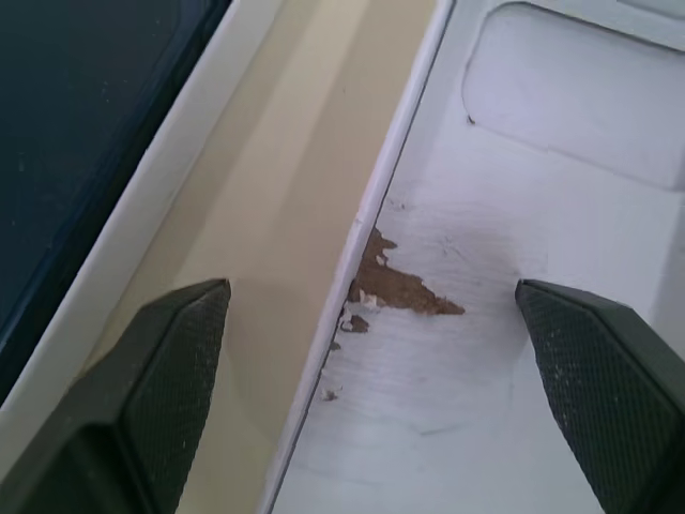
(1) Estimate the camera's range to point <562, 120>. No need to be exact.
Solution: 4 inches
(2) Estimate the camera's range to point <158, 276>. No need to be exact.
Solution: 4 inches
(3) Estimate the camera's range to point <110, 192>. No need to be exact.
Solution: 4 inches
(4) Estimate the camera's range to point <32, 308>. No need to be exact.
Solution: 4 inches
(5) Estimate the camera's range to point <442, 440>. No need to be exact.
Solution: 4 inches
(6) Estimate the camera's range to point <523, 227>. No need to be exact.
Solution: 4 inches
